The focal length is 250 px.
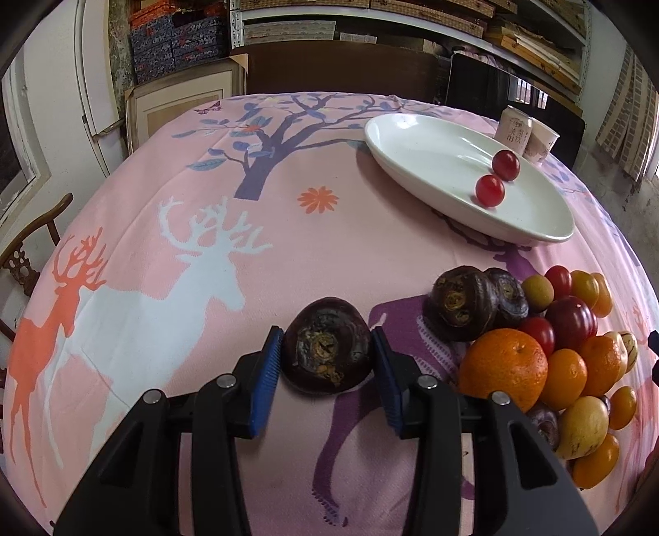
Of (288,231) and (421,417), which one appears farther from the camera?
(288,231)

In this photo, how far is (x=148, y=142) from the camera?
28.7cm

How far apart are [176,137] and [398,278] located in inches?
14.57

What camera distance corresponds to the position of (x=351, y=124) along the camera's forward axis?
31.2 centimetres

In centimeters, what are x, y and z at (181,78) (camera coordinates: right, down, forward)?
(-63.8, -85.1, 73.2)

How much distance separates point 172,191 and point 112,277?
0.10 m

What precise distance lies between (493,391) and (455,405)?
0.02 metres

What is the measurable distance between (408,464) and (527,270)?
6.96 inches

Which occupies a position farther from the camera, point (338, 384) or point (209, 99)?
point (209, 99)

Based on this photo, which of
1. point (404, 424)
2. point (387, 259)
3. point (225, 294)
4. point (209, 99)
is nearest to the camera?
point (404, 424)

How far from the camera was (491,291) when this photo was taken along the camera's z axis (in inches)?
4.39

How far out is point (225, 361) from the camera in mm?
116

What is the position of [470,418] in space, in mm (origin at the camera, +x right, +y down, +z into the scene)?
(47, 47, 62)

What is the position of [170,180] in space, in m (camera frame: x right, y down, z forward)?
(-0.158, -0.093, 0.211)

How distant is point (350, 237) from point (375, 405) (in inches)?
4.34

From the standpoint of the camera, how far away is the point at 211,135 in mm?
296

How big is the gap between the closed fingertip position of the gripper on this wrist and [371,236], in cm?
8.1

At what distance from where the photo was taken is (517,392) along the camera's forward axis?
0.246 feet

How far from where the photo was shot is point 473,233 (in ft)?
0.60

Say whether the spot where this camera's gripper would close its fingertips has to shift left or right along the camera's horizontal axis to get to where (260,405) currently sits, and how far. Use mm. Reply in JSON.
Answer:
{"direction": "left", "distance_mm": 21}

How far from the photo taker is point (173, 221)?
17.3 cm

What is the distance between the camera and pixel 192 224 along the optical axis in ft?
0.58

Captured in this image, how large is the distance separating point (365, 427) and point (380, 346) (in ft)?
0.14

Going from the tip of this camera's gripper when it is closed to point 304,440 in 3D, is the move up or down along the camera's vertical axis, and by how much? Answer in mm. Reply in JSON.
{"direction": "down", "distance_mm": 41}

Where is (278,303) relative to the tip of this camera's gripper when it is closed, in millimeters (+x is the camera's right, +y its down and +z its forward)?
(-26, -17, 10)

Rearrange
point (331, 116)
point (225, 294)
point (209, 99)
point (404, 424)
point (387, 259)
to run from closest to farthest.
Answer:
point (404, 424)
point (225, 294)
point (387, 259)
point (331, 116)
point (209, 99)

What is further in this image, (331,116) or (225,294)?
(331,116)
